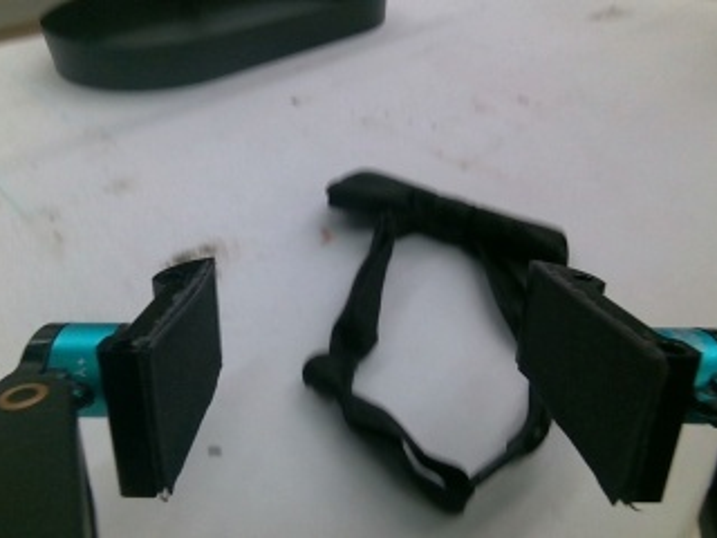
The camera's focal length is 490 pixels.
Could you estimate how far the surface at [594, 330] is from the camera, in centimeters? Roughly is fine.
8 centimeters
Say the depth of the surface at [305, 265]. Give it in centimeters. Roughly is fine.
19 centimeters
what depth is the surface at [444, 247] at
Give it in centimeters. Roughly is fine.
21 centimeters
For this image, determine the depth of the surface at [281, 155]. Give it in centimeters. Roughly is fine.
26 centimeters
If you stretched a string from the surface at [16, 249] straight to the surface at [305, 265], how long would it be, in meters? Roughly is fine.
0.12 meters
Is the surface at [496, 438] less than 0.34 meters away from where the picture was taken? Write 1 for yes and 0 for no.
1
